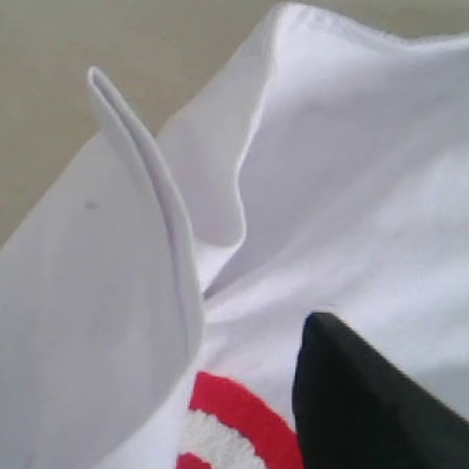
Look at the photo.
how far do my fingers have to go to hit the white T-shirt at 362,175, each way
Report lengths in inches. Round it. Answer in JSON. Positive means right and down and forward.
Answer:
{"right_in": 3, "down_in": 0, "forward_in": 4}
